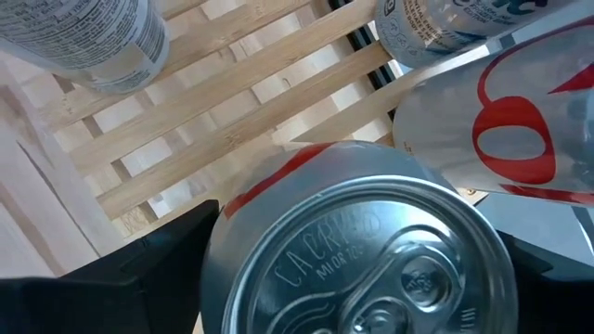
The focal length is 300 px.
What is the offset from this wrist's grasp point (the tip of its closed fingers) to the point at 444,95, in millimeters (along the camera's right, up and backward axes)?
(59, 51, -31)

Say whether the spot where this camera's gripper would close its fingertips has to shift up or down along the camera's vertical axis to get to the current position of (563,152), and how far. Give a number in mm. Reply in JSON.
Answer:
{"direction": "up", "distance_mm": 22}

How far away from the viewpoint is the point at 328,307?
0.209 ft

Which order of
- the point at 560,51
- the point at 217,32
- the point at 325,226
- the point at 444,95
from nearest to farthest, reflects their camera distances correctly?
the point at 325,226
the point at 560,51
the point at 444,95
the point at 217,32

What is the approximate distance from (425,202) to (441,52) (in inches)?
4.68

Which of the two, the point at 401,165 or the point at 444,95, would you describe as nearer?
the point at 401,165

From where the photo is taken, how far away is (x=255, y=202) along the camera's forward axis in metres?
0.072

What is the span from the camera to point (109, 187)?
162 mm

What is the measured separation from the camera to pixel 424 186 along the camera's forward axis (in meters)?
0.065

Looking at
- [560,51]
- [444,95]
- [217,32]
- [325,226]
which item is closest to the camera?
[325,226]

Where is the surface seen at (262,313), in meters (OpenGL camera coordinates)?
(-0.007, -0.031, -0.062)

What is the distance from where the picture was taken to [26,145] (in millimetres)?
300

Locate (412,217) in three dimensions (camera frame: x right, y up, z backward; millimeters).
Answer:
(25, -11, -65)

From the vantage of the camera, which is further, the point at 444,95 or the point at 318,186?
the point at 444,95

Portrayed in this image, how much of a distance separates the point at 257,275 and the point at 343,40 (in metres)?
0.162

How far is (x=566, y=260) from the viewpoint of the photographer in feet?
0.211

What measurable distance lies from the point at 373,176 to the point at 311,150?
22 mm

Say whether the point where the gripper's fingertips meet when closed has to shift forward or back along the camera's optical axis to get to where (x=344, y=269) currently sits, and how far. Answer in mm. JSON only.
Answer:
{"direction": "back", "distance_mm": 46}

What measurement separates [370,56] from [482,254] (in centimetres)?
14.4

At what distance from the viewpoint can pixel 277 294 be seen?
0.062 m

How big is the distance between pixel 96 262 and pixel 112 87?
0.358 feet

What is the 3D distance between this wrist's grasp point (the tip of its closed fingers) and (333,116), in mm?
88

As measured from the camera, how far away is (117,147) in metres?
0.161

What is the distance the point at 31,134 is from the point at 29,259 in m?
0.127

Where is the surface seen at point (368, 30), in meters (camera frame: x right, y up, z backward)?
(0.045, 0.083, -0.185)

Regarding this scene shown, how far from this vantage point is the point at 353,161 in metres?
0.070
